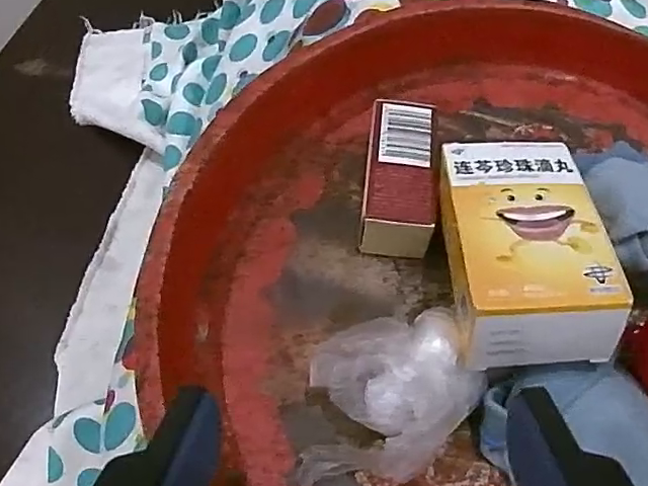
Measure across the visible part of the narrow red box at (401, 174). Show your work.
Physical span ≈ 6.8 cm
Opposite edges: (395, 256), (407, 102)
Span in pixels = √((407 - 395)² + (256 - 102)²) = 154 px
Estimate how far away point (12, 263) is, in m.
0.413
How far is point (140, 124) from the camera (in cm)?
46.2
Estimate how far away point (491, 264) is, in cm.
18.9
